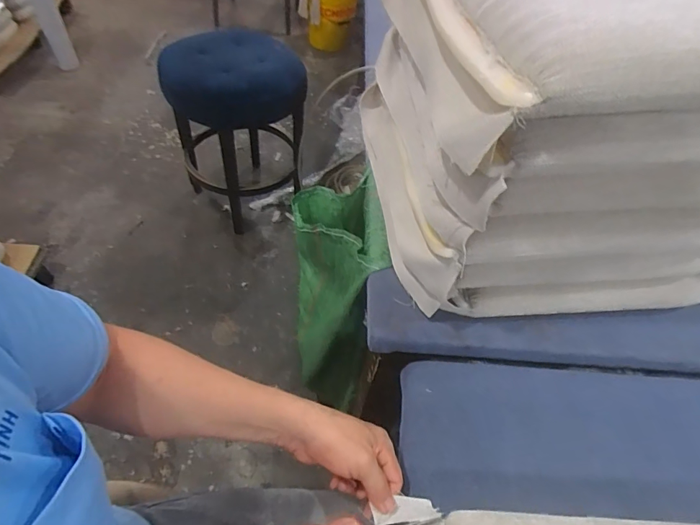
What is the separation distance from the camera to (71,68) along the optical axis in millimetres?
2269

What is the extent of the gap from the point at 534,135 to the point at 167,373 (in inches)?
16.28

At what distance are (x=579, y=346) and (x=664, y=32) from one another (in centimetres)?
38.3

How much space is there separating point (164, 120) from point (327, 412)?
2.102 m

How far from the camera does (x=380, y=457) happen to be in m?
0.438

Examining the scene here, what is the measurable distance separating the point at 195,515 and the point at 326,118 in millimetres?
2023

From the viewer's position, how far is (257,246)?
5.133ft

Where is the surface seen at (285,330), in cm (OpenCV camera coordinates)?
(-22.3, 23.4, 142.9)

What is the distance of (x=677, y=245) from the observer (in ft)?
1.581

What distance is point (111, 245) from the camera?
152.7 centimetres

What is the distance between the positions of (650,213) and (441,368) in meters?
0.302

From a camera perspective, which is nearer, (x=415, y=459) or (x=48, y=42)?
(x=415, y=459)

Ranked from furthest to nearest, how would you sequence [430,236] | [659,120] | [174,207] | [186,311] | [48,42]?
[48,42], [174,207], [186,311], [430,236], [659,120]

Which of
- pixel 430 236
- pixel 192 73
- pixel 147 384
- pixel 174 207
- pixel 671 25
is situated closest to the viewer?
pixel 671 25

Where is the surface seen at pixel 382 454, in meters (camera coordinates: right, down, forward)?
(0.034, 0.204, 0.441)

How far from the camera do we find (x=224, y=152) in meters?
1.494

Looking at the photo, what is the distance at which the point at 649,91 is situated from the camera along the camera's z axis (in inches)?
12.38

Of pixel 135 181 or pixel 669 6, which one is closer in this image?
pixel 669 6

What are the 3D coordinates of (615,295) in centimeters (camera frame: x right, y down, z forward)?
(35.2, 4.3, 55.2)

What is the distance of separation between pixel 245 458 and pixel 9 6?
2.451 meters

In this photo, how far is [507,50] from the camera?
368mm

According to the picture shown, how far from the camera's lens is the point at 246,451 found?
1.139 metres

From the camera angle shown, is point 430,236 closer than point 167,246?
Yes
